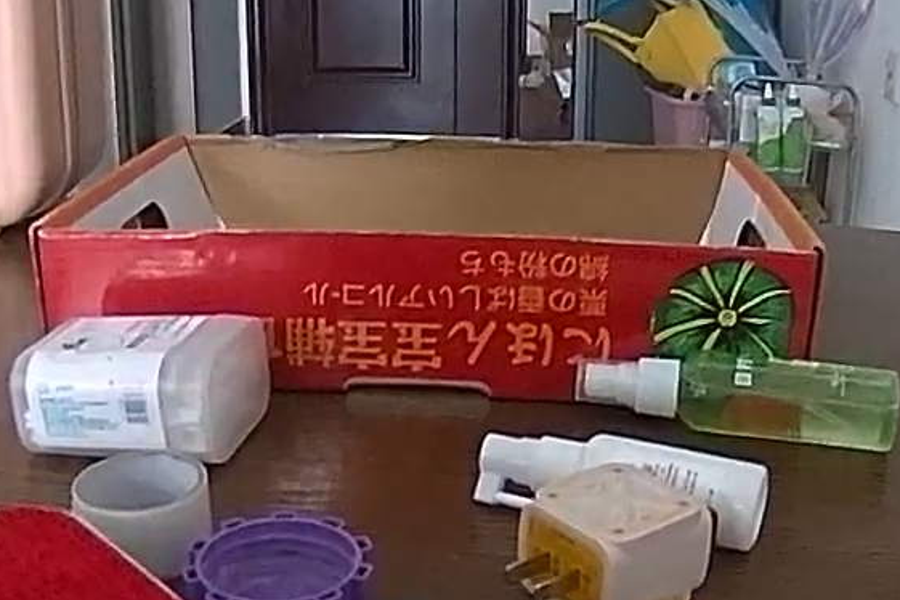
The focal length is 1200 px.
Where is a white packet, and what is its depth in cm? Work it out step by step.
Position in the image: (138, 387)
Edges: (10, 389), (270, 389)
Size in pixels = 270 - 10 = 260 px
Actual size ≈ 9.9 cm
Distance from the camera = focal length · actual size / size in pixels = 1200 · 9.9 / 260 = 45.7 cm
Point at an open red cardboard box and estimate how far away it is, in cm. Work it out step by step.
Position in the image: (425, 284)
Edges: (30, 253), (822, 280)
Size in pixels = √((822 - 30)² + (280 - 253)²) = 792 px
Actual size ≈ 32.6 cm
Distance from the camera = focal length · actual size / size in pixels = 1200 · 32.6 / 792 = 49.4 cm
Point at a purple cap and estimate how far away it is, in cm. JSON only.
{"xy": [276, 576], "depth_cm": 33.7}
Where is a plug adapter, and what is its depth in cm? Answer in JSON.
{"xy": [610, 551], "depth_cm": 32.2}
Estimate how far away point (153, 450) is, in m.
0.426
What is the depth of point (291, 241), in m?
0.467
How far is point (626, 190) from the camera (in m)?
0.663
